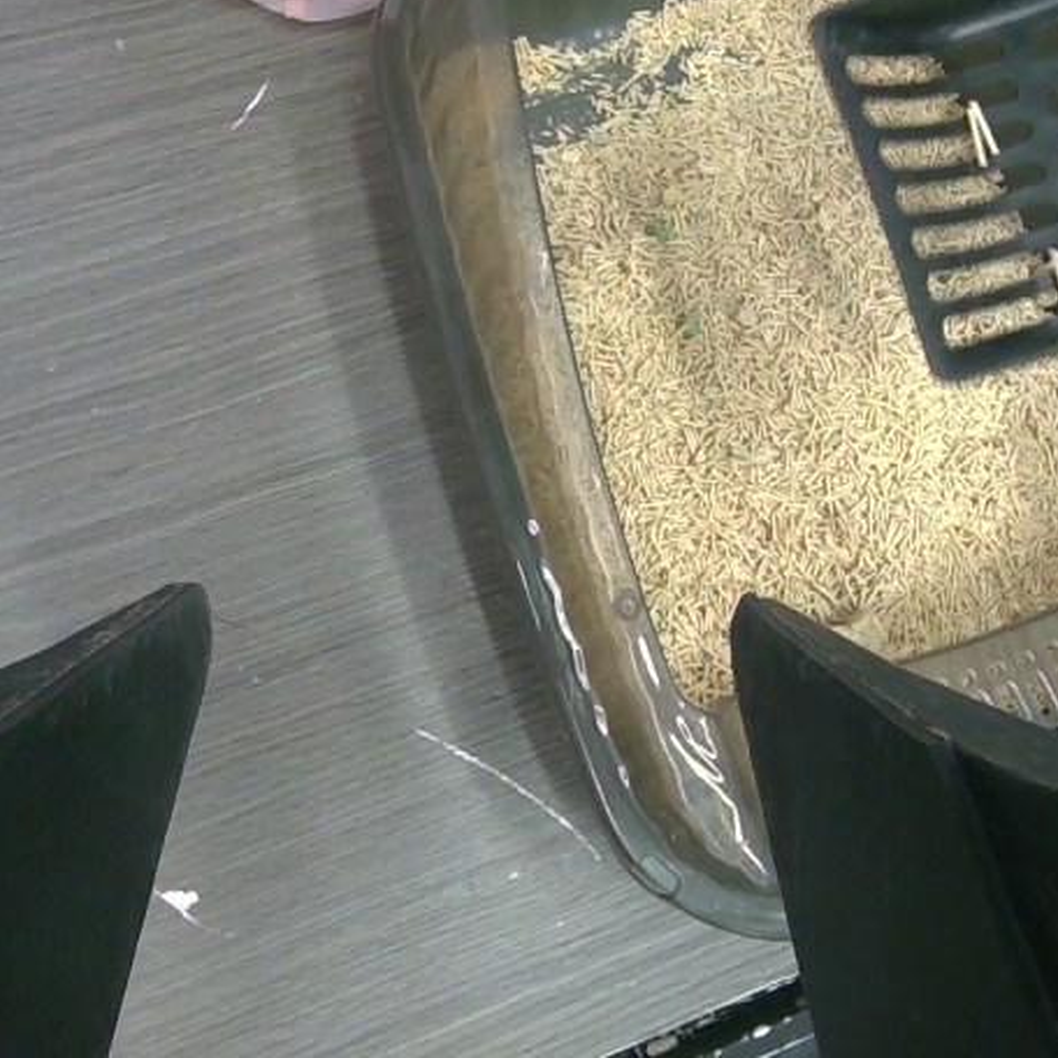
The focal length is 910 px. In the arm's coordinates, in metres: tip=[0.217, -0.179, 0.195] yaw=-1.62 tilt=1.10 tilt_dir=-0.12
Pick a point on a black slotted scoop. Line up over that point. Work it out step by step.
Black slotted scoop: at (1028, 93)
Spot straight below the gripper: (407, 657)
Gap right in the image ≈ 0.145 m
Gap up in the image ≈ 0.135 m
Image right, in the arm's axes = (cos(yaw), sin(yaw)) = (cos(-1.62), sin(-1.62)) = (-0.049, -0.999)
Image up, in the arm's axes = (-sin(yaw), cos(yaw)) = (0.999, -0.049)
Move = gap right · image right + gap up · image up = 0.145 · (-0.049, -0.999) + 0.135 · (0.999, -0.049) = (0.128, -0.151) m
Goal = tip + move = (0.217, -0.179) + (0.128, -0.151) = (0.345, -0.330) m
Length of the move = √(0.128² + (-0.151)²) = 0.198 m
Lined up before the move (within 0.02 m)? 0.198 ≥ 0.02, so no
